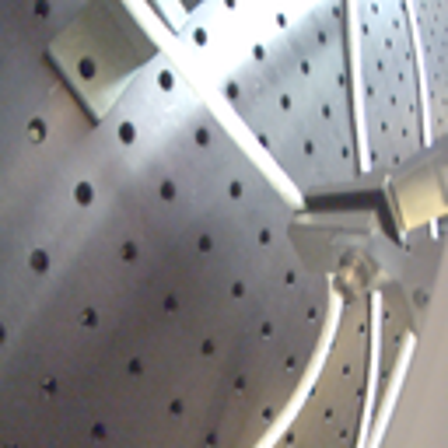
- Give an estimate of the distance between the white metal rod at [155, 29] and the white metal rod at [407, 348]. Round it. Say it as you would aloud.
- twenty-six centimetres
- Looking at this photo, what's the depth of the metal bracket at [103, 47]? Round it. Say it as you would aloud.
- thirteen centimetres
